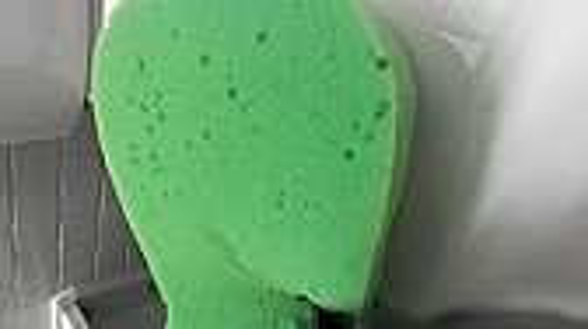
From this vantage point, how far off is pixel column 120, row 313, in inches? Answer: about 35.2 inches
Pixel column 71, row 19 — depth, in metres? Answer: about 0.369 metres
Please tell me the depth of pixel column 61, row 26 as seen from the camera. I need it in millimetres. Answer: about 365 millimetres
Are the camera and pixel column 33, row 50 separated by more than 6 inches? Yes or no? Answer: yes
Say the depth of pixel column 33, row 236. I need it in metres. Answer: about 0.650 metres
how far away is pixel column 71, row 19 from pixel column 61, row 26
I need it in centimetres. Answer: about 1.5 centimetres
